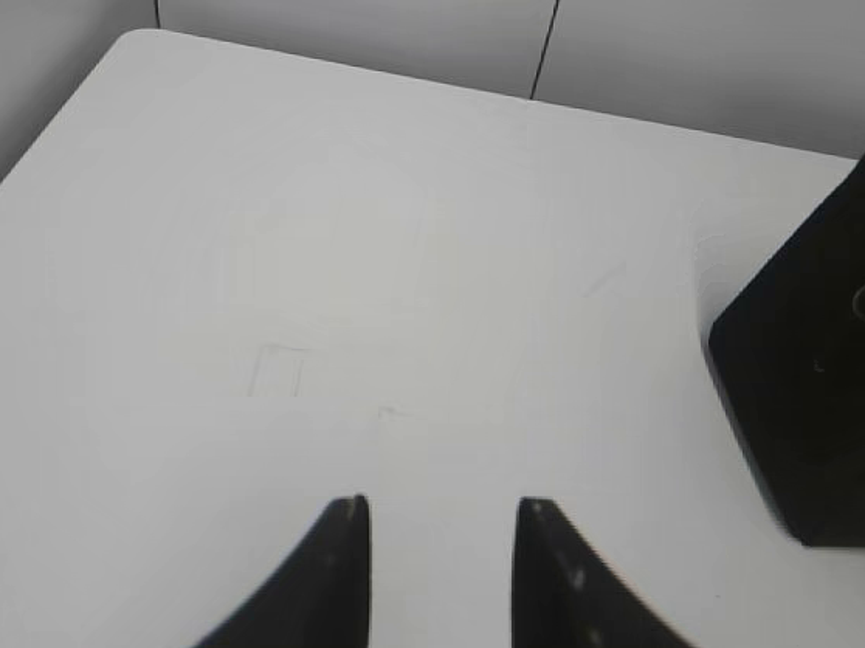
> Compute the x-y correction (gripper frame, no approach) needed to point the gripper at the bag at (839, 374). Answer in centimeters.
20.0 cm to the right, 7.3 cm down
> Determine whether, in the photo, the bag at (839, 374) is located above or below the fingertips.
above
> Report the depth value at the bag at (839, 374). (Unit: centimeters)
38.3 cm
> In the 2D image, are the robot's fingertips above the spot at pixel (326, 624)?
yes
